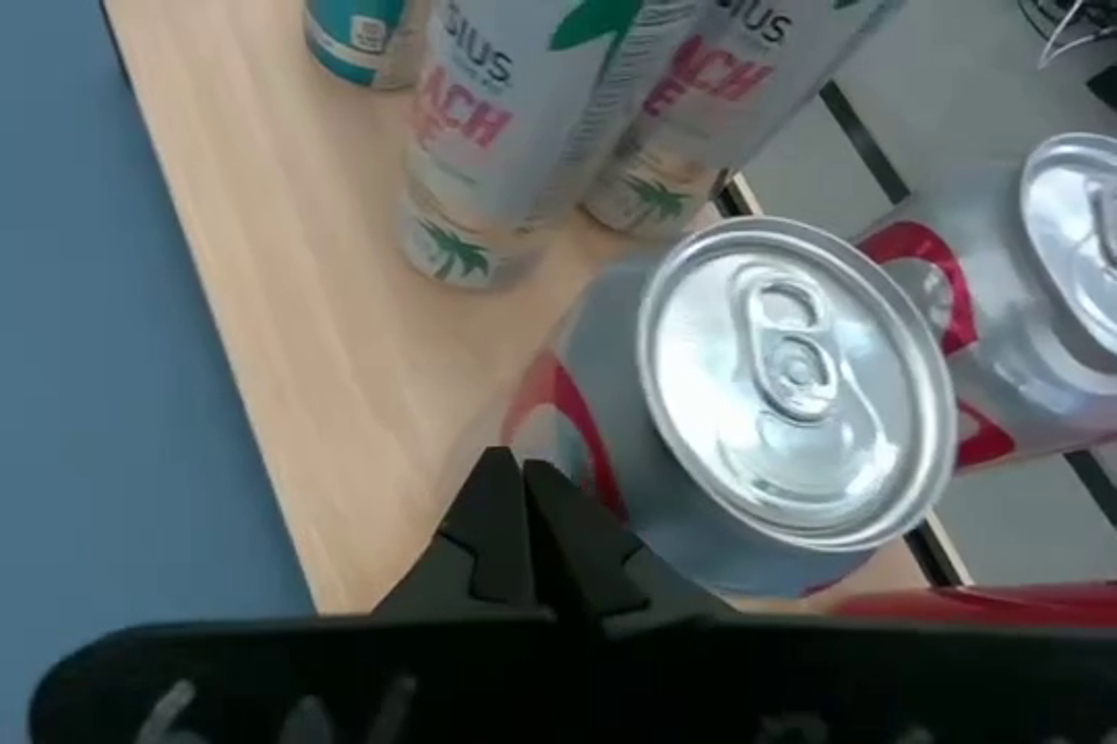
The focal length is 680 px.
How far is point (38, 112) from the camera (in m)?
0.270
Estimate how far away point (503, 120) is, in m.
0.150
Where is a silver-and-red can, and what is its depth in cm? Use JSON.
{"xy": [766, 416], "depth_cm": 10.1}
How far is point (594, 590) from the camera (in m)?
0.066
